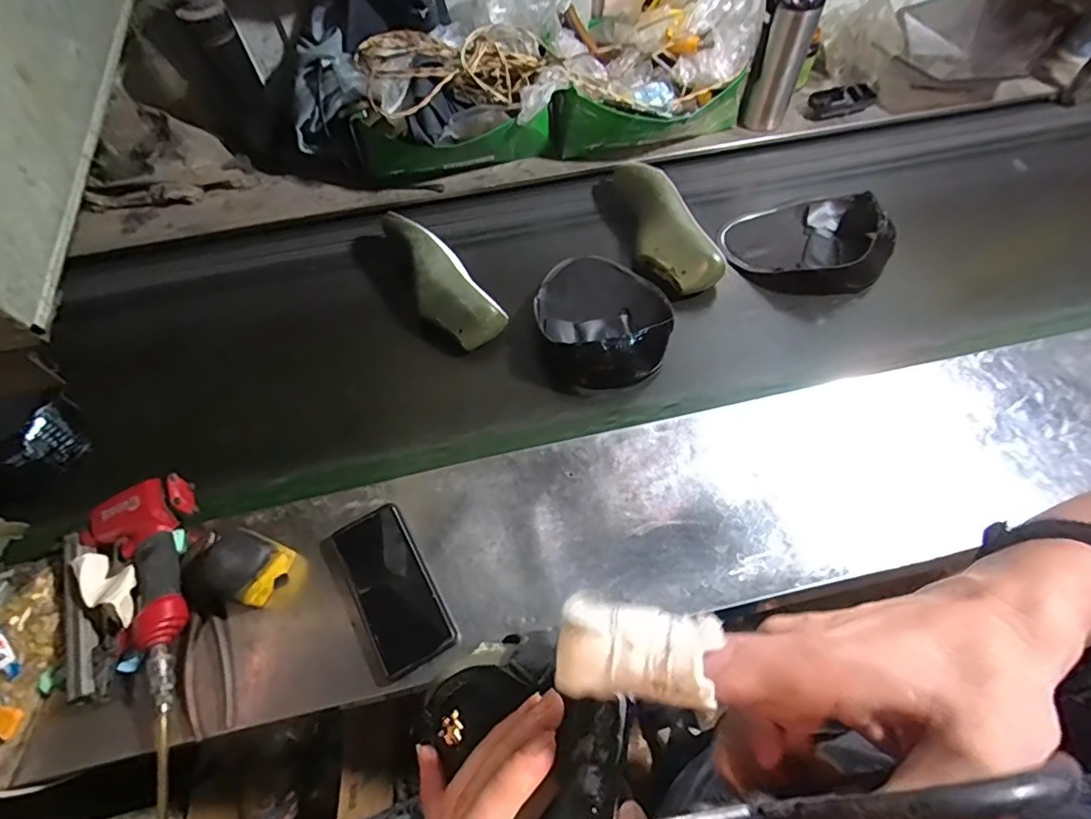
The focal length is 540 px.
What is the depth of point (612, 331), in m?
0.739
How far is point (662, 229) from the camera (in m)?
0.789
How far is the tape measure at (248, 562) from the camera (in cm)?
56.4
